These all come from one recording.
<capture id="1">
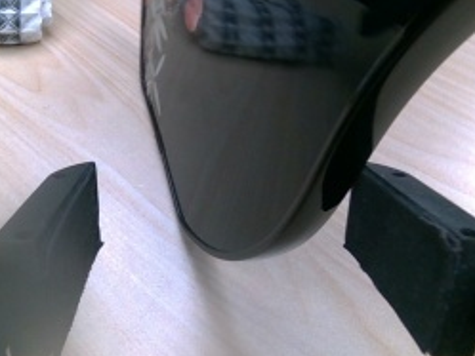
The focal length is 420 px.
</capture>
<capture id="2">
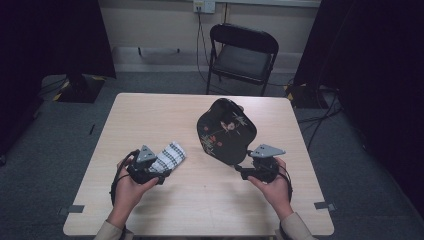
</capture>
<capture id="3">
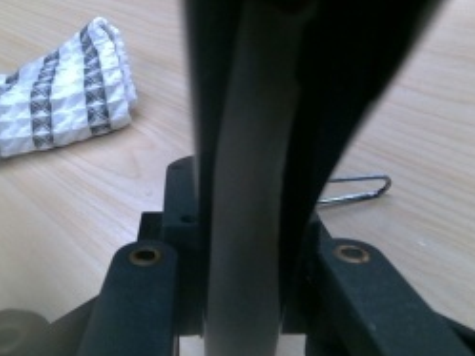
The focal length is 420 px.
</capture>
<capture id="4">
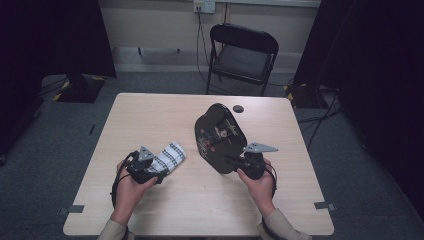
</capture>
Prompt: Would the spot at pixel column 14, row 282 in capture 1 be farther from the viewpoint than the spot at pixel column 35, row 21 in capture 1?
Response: no

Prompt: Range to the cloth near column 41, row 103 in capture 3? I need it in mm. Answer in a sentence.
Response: The cloth near column 41, row 103 in capture 3 sits 239 millimeters from the camera.

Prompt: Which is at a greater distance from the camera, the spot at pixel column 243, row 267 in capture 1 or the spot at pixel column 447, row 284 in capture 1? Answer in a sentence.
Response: Comparing how far the spot at pixel column 243, row 267 in capture 1 and the spot at pixel column 447, row 284 in capture 1 are from the camera, the farther is the spot at pixel column 243, row 267 in capture 1.

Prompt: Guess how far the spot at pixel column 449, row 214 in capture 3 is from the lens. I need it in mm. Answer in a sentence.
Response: The spot at pixel column 449, row 214 in capture 3 appears at a camera distance of 188 millimeters.

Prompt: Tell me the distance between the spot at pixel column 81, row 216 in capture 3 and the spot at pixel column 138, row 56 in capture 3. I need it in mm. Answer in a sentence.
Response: distance from the spot at pixel column 81, row 216 in capture 3 to the spot at pixel column 138, row 56 in capture 3 is roughly 148 millimeters

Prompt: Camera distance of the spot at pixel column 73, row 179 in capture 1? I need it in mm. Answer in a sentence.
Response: The distance from the camera to the spot at pixel column 73, row 179 in capture 1 is 87 millimeters.

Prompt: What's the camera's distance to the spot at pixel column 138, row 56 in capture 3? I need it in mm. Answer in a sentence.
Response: The picture puts the spot at pixel column 138, row 56 in capture 3 at a depth of 308 millimeters.

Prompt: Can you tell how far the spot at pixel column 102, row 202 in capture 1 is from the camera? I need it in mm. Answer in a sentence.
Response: The camera is separated from the spot at pixel column 102, row 202 in capture 1 by 189 millimeters.

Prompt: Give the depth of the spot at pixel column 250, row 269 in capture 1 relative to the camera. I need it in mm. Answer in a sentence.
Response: The estimated depth of the spot at pixel column 250, row 269 in capture 1 from the camera is 182 millimeters.

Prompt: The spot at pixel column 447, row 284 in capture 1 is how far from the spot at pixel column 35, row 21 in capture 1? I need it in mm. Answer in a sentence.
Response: Measured in 3D, the distance from the spot at pixel column 35, row 21 in capture 1 to the spot at pixel column 447, row 284 in capture 1 is 251 millimeters.

